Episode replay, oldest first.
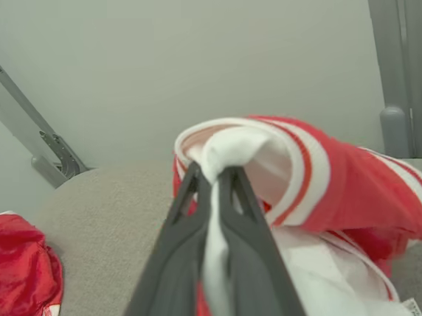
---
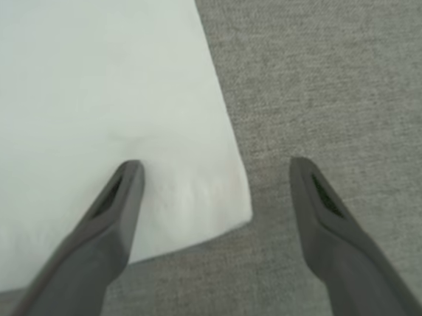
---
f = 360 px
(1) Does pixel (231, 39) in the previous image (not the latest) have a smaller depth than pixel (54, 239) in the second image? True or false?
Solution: false
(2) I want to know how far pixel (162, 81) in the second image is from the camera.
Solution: about 4 in
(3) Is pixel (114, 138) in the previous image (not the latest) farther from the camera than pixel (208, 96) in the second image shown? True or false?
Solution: true
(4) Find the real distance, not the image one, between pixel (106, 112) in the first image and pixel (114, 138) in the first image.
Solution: about 3 in
